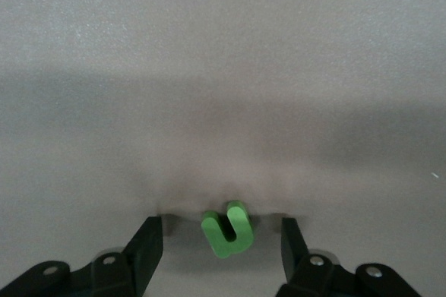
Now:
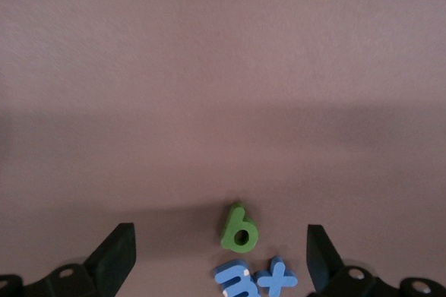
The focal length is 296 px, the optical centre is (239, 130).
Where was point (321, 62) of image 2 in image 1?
[237, 114]
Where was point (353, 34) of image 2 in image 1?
[285, 80]
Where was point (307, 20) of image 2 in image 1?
[220, 55]
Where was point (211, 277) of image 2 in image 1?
out of view
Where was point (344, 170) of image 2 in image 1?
[260, 256]
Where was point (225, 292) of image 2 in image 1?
out of view
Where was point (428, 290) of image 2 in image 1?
on the gripper
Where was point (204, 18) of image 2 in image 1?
[78, 42]
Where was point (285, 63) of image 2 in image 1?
[185, 110]
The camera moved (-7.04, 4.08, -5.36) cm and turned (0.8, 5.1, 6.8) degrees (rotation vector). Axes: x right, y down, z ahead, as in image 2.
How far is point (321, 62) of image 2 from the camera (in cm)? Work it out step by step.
Match in image 1: (237, 114)
Lens distortion: small
Without the rotation = (237, 114) rotated by (-0.8, -5.1, -6.8) degrees = (209, 120)
Shift in x = 209 - 321 = -112 px
Pixels from centre = 209 - 239 = -30 px
Depth = (focal length * move right - pixels from centre * move ahead) / shift = (296 * (-7.04) - (-30) * (-5.36)) / (-112) = (-2083.84 - 160.8) / (-112) = -2244.64 / (-112) = 20.0 cm
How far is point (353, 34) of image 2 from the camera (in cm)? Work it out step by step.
Match in image 1: (285, 80)
Lens distortion: small
Without the rotation = (285, 80) rotated by (-0.8, -5.1, -6.8) degrees = (252, 81)
Shift in x = 252 - 353 = -101 px
Pixels from centre = 252 - 239 = 13 px
Depth = (focal length * move right - pixels from centre * move ahead) / shift = (296 * (-7.04) - 13 * (-5.36)) / (-101) = (-2083.84 - (-69.68)) / (-101) = -2014.16 / (-101) = 19.9 cm
